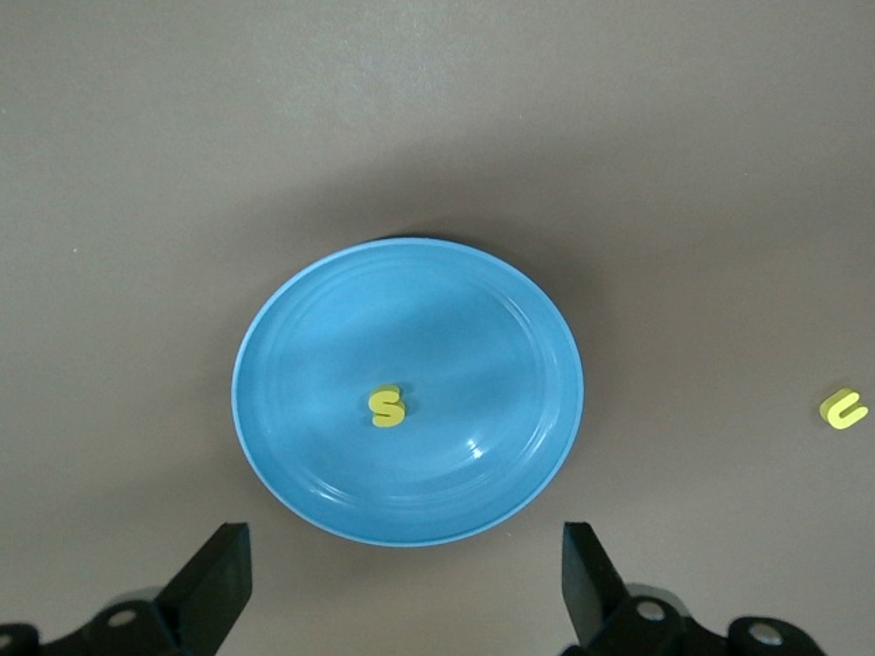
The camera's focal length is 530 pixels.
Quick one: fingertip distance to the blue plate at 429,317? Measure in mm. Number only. 151
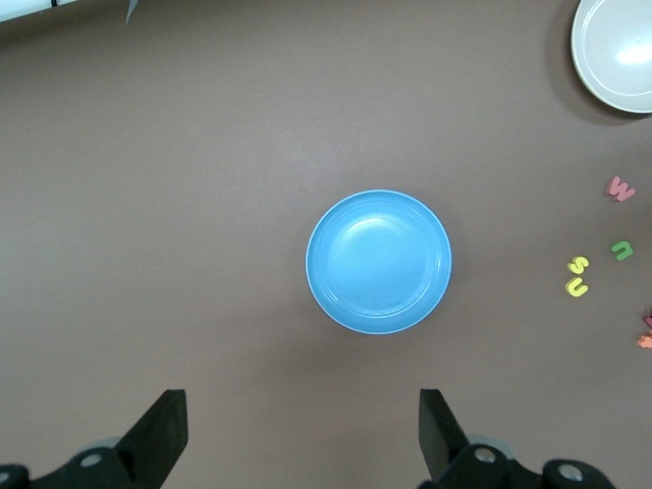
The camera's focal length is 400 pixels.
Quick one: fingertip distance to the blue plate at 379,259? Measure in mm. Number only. 397
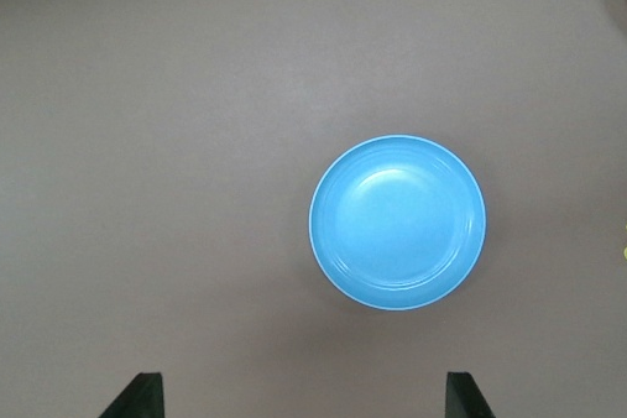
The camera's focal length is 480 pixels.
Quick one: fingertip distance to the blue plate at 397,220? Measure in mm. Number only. 397
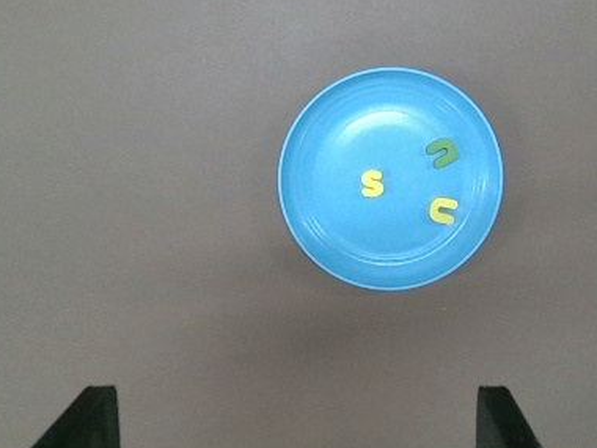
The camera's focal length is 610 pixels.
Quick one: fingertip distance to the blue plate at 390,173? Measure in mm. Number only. 395
